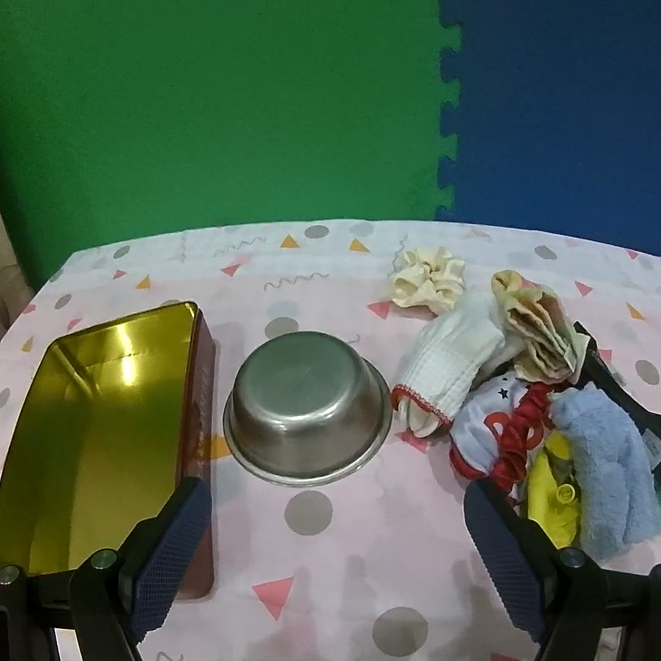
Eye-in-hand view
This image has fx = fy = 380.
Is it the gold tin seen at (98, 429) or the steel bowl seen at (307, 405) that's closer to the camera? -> The steel bowl
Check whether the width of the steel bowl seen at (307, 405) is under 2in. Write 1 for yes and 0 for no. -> 0
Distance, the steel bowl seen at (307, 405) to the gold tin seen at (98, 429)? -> 7.9in
